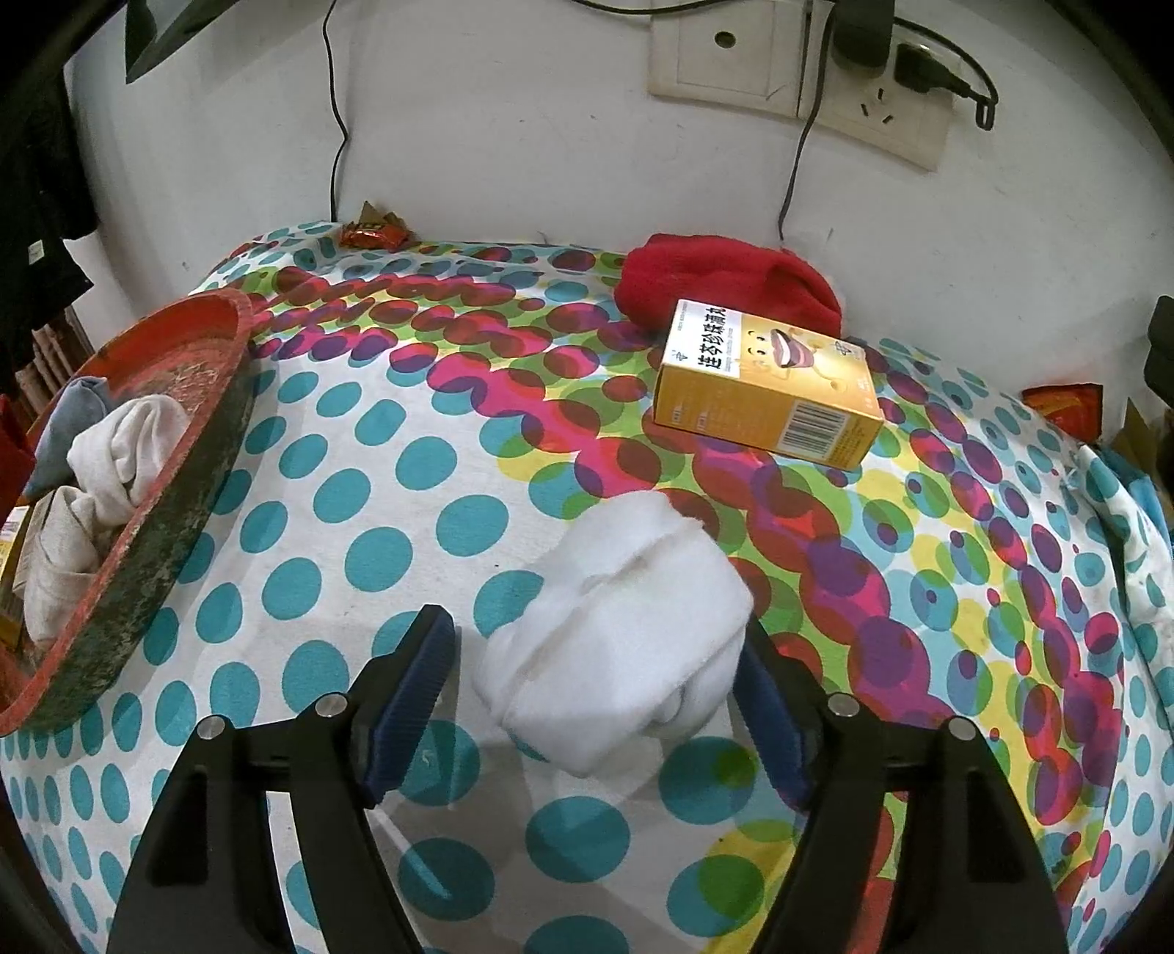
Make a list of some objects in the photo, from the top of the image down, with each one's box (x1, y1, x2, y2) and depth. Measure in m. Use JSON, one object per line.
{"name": "red snack packet", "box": [339, 203, 413, 251], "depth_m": 0.289}
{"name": "red cloth", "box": [615, 234, 842, 338], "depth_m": 0.160}
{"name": "yellow medicine box", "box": [654, 299, 884, 470], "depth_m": 0.143}

